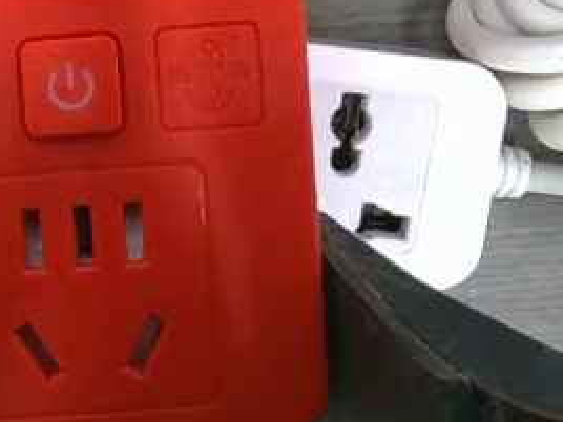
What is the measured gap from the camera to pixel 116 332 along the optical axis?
0.374 feet

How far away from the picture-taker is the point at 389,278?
0.376 feet

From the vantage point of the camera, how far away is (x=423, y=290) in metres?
0.11

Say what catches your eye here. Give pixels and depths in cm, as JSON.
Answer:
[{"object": "loose power strip", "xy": [406, 145], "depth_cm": 19.4}]

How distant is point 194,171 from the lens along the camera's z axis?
0.369ft

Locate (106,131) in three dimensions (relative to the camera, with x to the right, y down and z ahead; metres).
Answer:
(-0.021, -0.010, 0.109)

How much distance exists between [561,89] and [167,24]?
0.10m

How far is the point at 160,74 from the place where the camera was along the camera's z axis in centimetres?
11.0

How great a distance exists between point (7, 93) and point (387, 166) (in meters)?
0.10

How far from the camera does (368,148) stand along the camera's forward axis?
7.61 inches

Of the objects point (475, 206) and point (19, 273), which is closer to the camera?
point (19, 273)

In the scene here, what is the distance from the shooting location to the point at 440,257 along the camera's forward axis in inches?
7.86

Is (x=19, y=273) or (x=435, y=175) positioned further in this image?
(x=435, y=175)

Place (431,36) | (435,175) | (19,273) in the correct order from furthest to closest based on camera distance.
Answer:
1. (431,36)
2. (435,175)
3. (19,273)

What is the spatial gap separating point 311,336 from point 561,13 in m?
0.10

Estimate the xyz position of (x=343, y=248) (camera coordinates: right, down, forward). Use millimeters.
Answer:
(8, 5, 127)

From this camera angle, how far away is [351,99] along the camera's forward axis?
191 mm

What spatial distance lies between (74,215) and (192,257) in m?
0.02
